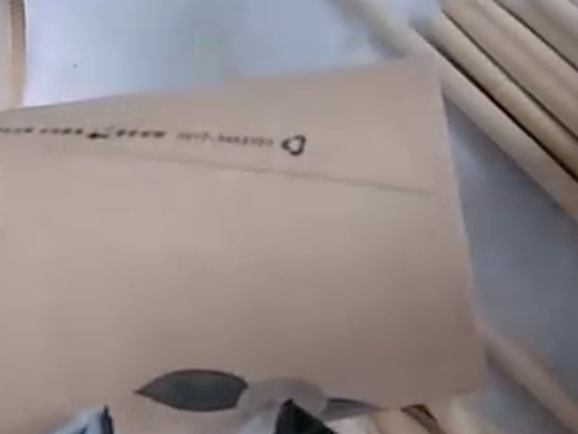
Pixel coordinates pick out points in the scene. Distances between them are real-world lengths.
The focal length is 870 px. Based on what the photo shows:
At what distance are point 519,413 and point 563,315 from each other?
2.1 centimetres

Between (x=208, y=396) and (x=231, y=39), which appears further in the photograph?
(x=231, y=39)

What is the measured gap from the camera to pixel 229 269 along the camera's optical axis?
0.121 metres

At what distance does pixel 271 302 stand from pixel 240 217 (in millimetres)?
13

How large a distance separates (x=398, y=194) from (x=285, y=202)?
0.050ft

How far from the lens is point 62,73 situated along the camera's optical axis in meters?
0.207

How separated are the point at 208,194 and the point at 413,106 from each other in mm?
31

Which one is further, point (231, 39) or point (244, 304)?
point (231, 39)

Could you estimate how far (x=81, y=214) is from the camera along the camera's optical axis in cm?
12.2

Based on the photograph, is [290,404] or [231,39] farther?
[231,39]

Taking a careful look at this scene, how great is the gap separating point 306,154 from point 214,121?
0.048 ft

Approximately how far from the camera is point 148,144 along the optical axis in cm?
12.5

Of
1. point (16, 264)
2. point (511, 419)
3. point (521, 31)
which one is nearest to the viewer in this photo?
point (16, 264)

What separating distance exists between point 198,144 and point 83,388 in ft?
0.129

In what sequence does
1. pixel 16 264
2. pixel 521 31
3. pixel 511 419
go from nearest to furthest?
pixel 16 264 < pixel 511 419 < pixel 521 31

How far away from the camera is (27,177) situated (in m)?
0.125

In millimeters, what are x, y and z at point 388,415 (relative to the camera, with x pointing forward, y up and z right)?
(166, -38, 19)

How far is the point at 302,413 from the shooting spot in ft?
0.424

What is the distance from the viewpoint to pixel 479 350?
127 mm

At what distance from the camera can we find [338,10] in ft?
0.675

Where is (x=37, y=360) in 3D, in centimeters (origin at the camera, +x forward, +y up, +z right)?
(12.1, -2.1, -3.6)

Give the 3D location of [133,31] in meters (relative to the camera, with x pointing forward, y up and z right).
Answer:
(0.210, 0.045, -0.038)

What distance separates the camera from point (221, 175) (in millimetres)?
122
